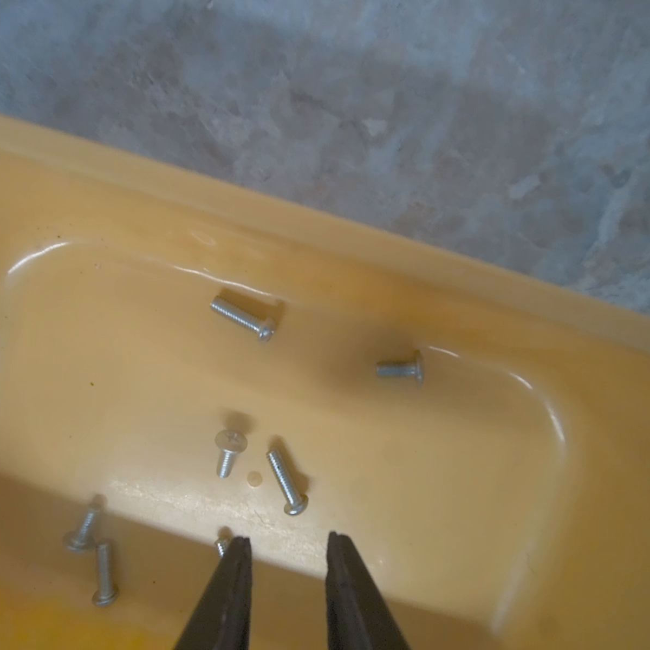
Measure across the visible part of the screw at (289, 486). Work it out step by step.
Real size ≈ 2.4 cm
Edge pixels: (279, 452), (298, 513)
Size in the image = √((298 − 279)² + (513 − 452)²) = 64 px
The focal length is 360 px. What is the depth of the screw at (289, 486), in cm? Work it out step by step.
Depth = focal length × real size / size in the image = 360 × 2.4 / 64 = 13.5 cm
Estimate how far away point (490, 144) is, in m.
0.122
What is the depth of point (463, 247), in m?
0.127
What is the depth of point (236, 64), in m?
0.123
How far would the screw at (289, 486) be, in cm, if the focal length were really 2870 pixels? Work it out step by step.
Depth = focal length × real size / size in the image = 2870 × 2.4 / 64 = 107.6 cm
